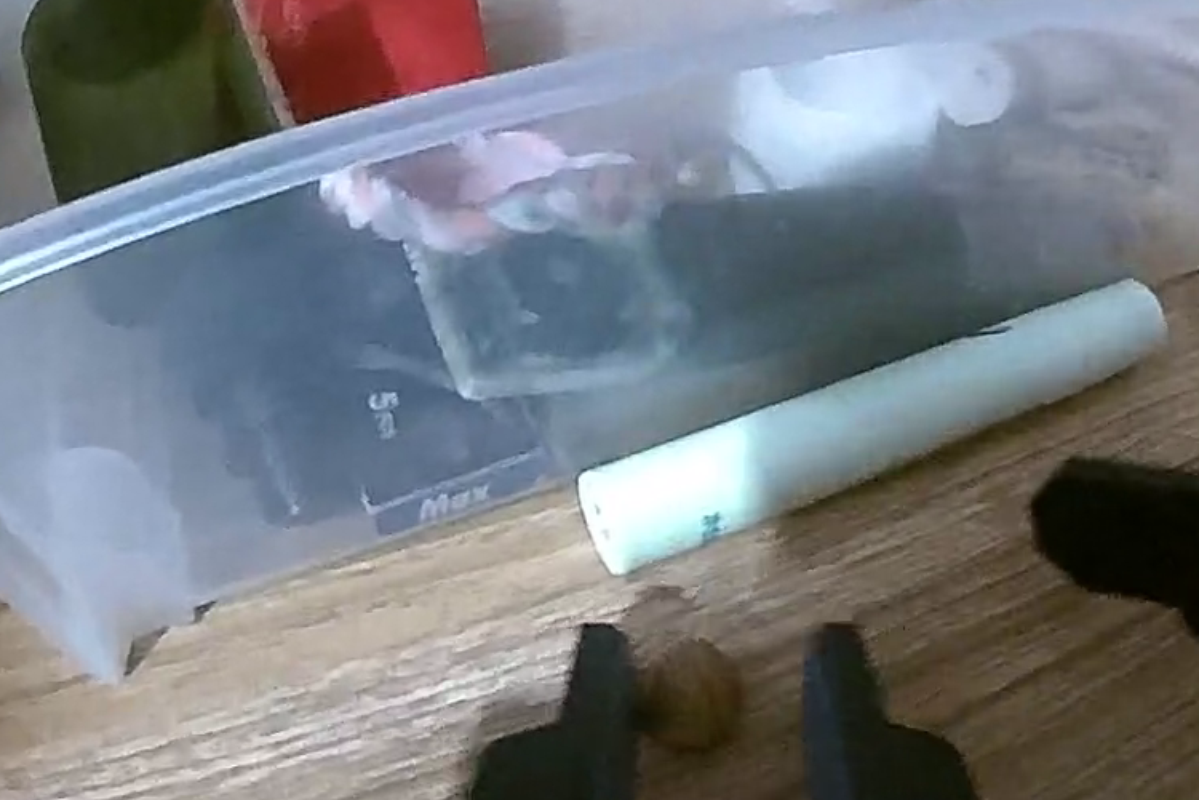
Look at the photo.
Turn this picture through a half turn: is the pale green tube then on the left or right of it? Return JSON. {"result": "left"}
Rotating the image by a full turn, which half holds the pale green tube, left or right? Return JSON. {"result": "right"}
